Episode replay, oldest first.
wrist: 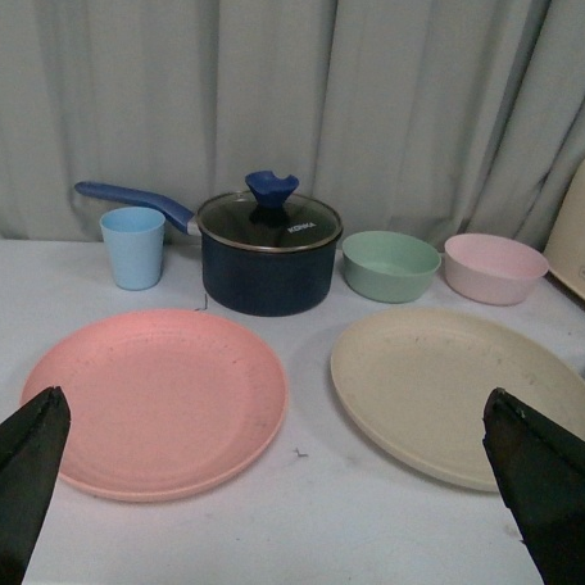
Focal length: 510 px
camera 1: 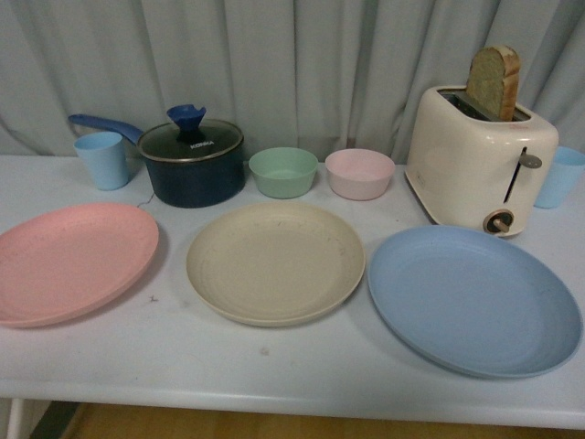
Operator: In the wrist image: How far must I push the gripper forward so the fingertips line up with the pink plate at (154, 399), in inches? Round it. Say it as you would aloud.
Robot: eleven inches
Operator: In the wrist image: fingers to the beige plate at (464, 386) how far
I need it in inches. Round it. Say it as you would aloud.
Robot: seventeen inches
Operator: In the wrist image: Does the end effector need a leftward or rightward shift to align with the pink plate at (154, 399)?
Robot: left
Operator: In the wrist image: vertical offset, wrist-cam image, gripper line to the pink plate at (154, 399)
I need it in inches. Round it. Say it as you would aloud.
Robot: ten inches down
